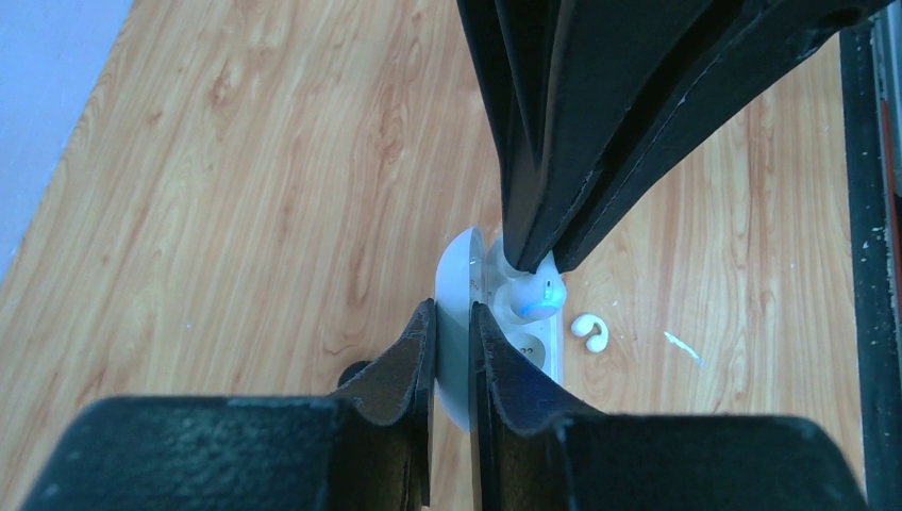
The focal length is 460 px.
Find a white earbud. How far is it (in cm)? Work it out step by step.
Position in the image: (587, 322)
Endpoints: (578, 316), (606, 346)
Span in the image = sqrt((606 - 578)**2 + (346 - 316)**2) = 41 px
Real span ~ 2.9 cm
Depth = focal length * real span / span in the image = 460 * 2.9 / 41 = 32.5 cm
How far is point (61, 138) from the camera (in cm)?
45.6
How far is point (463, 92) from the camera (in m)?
0.415
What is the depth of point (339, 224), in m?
0.392
